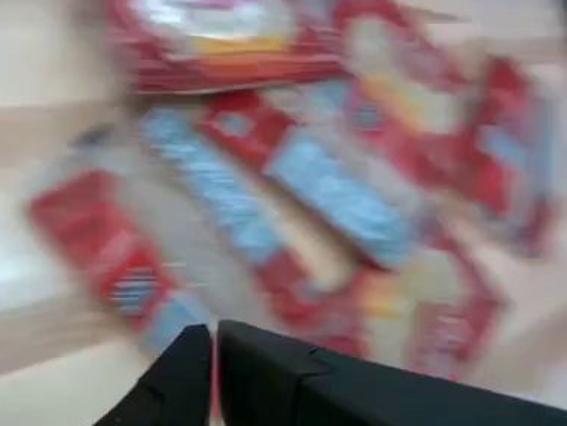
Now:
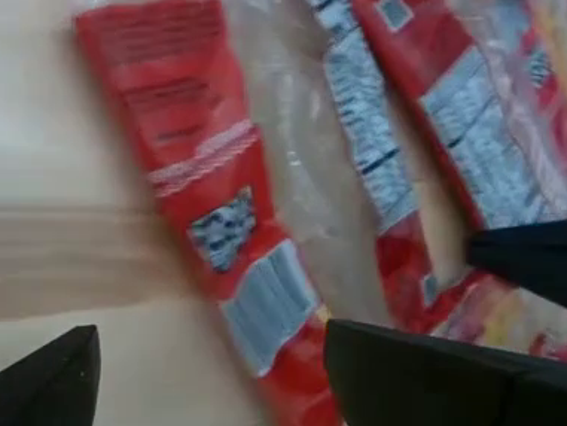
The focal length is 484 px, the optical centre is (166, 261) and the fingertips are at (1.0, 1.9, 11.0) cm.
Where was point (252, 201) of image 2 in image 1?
[149, 272]
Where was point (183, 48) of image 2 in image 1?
[86, 204]
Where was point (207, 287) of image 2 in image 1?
[134, 327]
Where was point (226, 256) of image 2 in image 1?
[140, 307]
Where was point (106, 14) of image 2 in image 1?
[40, 199]
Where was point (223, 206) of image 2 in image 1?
[128, 281]
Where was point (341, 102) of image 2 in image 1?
[198, 195]
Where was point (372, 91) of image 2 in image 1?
[226, 180]
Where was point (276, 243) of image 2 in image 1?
[172, 293]
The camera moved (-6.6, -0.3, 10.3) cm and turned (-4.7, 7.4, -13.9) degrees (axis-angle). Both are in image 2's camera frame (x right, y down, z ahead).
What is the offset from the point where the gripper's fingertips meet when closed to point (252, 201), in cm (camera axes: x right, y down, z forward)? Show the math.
Same point in image 1: (149, 272)
Lens distortion: small
Without the rotation = (149, 272) rotated by (4.7, -7.4, 13.9) degrees = (89, 220)
Parallax in x = 89 − 252 = -163 px
Pixels from centre = 89 − 166 = -77 px
Depth = (focal length × move right − pixels from centre × move ahead) / parallax = (484 × (-6.6) − (-77) × 10.3) / (-163) = (-3194.4 − (-793.1)) / (-163) = -2401.3 / (-163) = 14.7 cm
Right of the camera = (x − centre x) × depth / focal length = (252 − 166) × 14.7 / 484 = 2.6 cm
Down from the camera = (y − centre y) × depth / focal length = (201 − 261) × 14.7 / 484 = -1.8 cm
From the fingertips = (right, down, depth) − fingertips = (2.6, -1.8, 14.7) − (1.0, 1.9, 11.0) = (1.6, -3.7, 3.7) cm
Would the fingertips close on that exact spot? no
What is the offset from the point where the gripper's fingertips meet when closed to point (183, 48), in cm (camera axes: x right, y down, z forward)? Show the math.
Same point in image 1: (86, 204)
Lens distortion: small
Without the rotation = (86, 204) rotated by (4.7, -7.4, 13.9) degrees = (41, 135)
Parallax in x = 41 − 183 = -142 px
Pixels from centre = 41 − 166 = -125 px
Depth = (focal length × move right − pixels from centre × move ahead) / parallax = (484 × (-6.6) − (-125) × 10.3) / (-142) = (-3194.4 − (-1287.5)) / (-142) = -1906.9 / (-142) = 13.4 cm
Right of the camera = (x − centre x) × depth / focal length = (183 − 166) × 13.4 / 484 = 0.5 cm
Down from the camera = (y − centre y) × depth / focal length = (48 − 261) × 13.4 / 484 = -5.9 cm
From the fingertips = (right, down, depth) − fingertips = (0.5, -5.9, 13.4) − (1.0, 1.9, 11.0) = (-0.5, -7.8, 2.4) cm
Would the fingertips close on that exact spot? no
